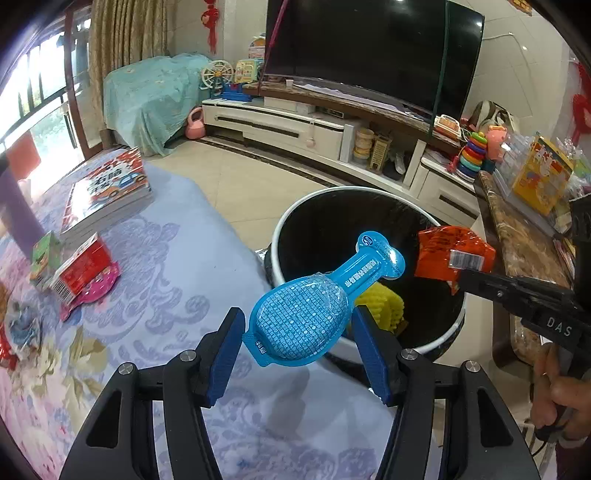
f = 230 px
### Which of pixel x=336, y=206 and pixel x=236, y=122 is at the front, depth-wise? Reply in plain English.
The closer one is pixel x=336, y=206.

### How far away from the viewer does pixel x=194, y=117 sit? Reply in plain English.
134 cm, roughly.

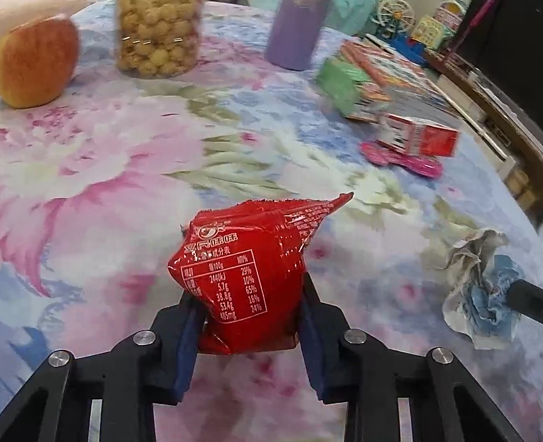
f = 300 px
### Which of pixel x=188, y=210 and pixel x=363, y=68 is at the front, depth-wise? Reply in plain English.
The closer one is pixel x=188, y=210.

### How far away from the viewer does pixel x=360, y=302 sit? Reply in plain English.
15 cm, roughly.

